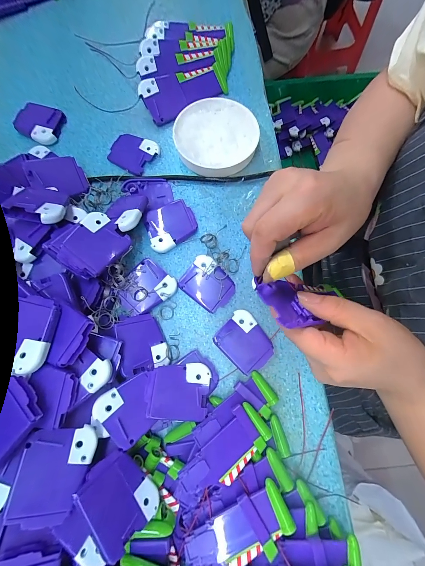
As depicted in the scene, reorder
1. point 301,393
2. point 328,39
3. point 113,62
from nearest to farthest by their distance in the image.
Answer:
1. point 301,393
2. point 113,62
3. point 328,39

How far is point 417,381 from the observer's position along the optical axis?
6.88 inches

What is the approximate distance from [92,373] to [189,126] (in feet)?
1.02

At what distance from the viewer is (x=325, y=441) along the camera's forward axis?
0.25 metres

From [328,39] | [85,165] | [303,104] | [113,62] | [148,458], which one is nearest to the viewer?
[148,458]

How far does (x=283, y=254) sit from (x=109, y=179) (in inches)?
10.31

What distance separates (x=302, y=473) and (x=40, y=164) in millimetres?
446

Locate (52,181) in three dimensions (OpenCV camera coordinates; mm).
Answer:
(-191, -121, 289)

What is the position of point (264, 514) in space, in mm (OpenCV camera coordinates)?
(45, 201, 210)

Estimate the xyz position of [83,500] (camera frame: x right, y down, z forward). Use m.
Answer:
(-0.097, 0.163, 0.181)

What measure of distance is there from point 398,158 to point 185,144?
9.17 inches

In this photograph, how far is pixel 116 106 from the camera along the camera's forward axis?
34.4cm

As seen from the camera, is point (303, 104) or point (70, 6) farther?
point (303, 104)

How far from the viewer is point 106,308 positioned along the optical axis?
0.27 m

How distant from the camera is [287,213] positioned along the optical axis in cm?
16.1

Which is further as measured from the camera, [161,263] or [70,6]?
[70,6]

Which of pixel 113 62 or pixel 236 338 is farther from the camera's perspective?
pixel 113 62

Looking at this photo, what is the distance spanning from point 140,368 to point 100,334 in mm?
54

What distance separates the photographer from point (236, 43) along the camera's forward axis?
14.35 inches

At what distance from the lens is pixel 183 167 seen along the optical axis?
0.32 metres

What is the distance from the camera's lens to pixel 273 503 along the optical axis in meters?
0.21

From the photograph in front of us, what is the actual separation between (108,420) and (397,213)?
323 mm

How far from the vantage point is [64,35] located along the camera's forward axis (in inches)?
14.30
